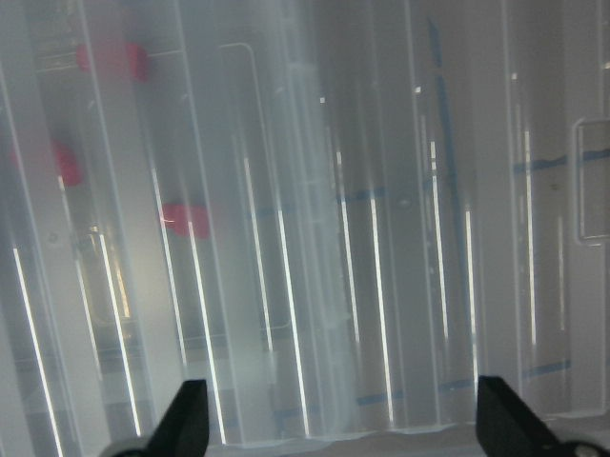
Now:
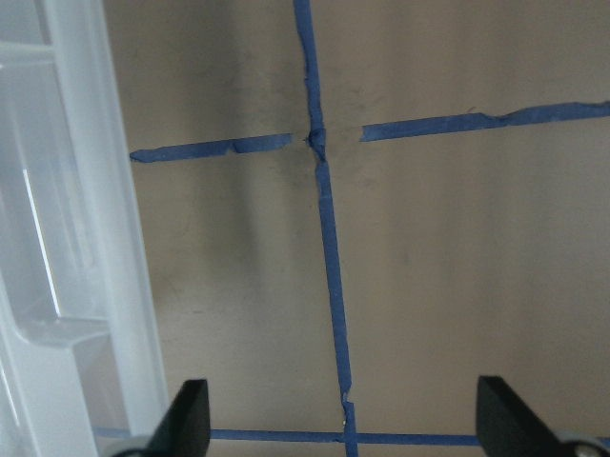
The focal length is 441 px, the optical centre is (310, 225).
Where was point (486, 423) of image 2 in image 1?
on the gripper
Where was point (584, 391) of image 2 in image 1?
out of view
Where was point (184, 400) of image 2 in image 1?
on the gripper
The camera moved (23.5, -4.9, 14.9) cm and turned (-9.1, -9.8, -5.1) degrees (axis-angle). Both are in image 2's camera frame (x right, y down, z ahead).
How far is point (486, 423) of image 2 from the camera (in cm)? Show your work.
In image 1: it moves with the camera, so can't triangulate
Estimated depth ≈ 13.7 cm
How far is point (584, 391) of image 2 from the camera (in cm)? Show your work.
In image 1: out of view, so can't triangulate
Estimated depth ≈ 30.9 cm
